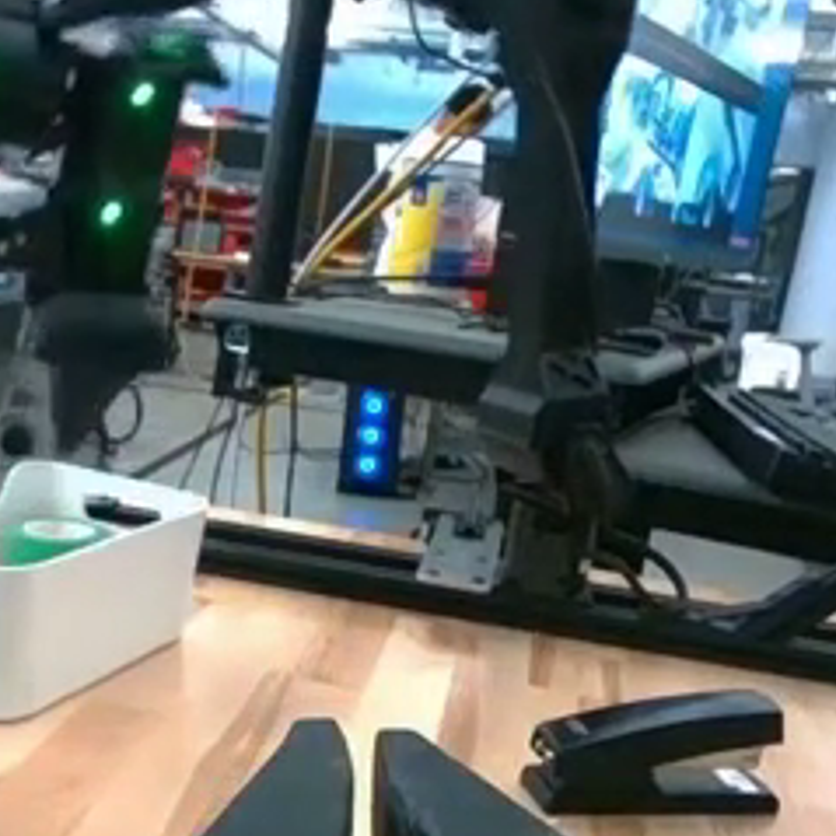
**Going by the image alone, is the dark stapler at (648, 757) on the right or the left of the white bin at (75, 617)?**
right

**Check this for me: is the dark stapler wider than 30 mm? Write 1 for yes and 0 for no.**
1

**Given the white bin at (75, 617), is the dark stapler down or up from it in the picture?**
down

